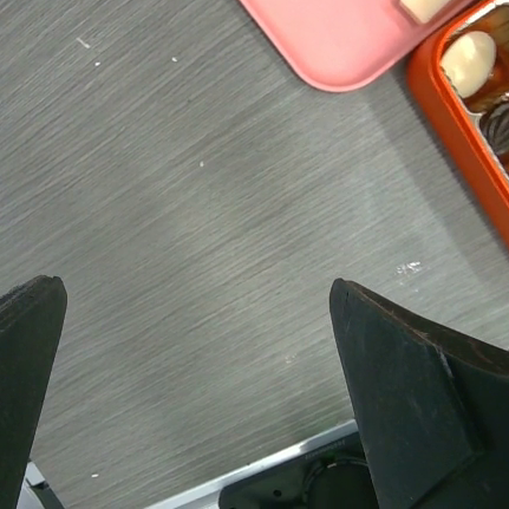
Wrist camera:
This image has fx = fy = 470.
1. If the two vertical halves of the frame changed places, would the part of the pink tray at (340, 30) be found to the left of the centre line?
(A) yes
(B) no
A
2. After a quarter turn to the right, which edge would the pink tray at (340, 30) be closer to, the top or bottom?
(A) top
(B) bottom
B
